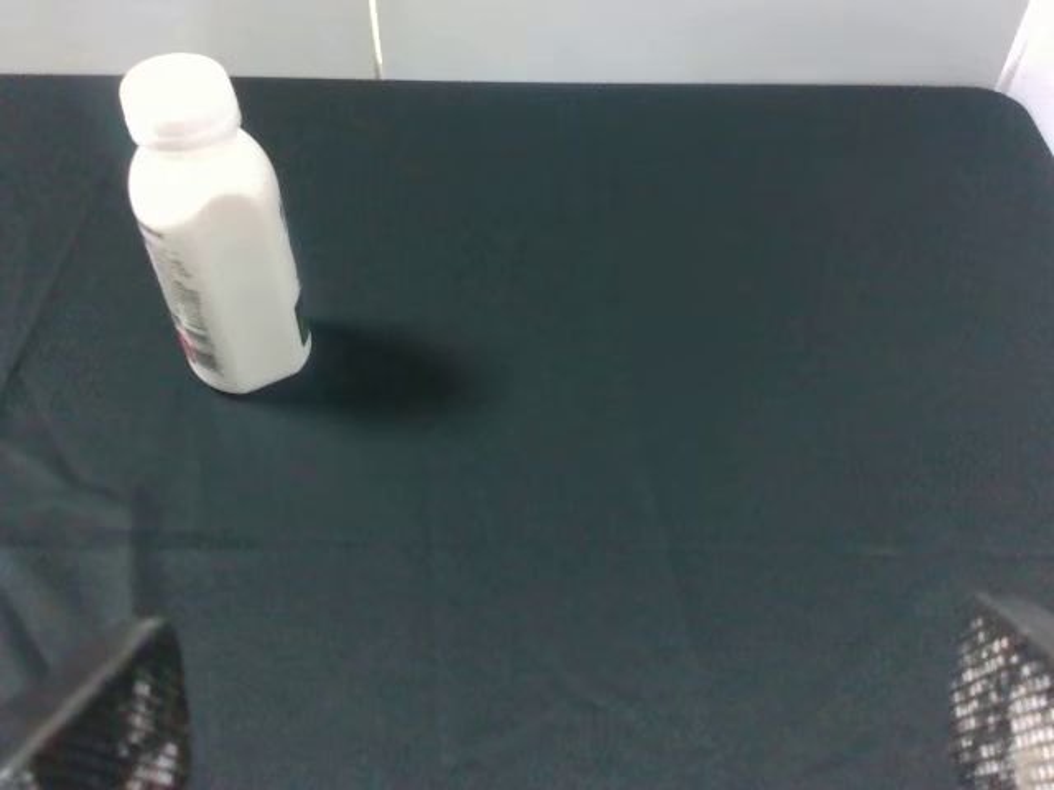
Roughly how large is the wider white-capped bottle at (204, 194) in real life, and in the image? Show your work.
Physical size ≈ 15.3 cm
Edges: (155, 58), (272, 380)
Size in pixels = √((272 - 155)² + (380 - 58)²) = 343 px
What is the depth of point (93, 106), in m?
0.635
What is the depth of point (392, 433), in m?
0.465
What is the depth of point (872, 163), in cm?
62.3
